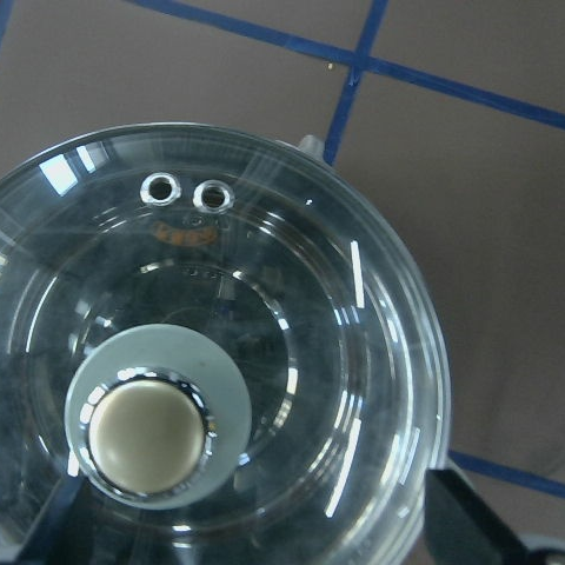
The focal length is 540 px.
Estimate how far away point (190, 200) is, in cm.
24.1
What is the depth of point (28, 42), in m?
0.367
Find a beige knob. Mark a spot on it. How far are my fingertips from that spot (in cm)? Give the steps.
Where the fingertips would meet: at (253, 483), depth ≈ 16.0 cm
Beige knob: at (145, 426), depth ≈ 16.2 cm
Forward = object depth - fingertip depth = 16.2 - 16.0 = 0.2 cm
Right of the fingertips ≈ -3.2 cm
Down from the fingertips ≈ -1.6 cm
Distance = √(forward² + right² + down²) = √(0.2² + (-3.2)² + (-1.6)²) = 3.6 cm
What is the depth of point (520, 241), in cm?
35.5
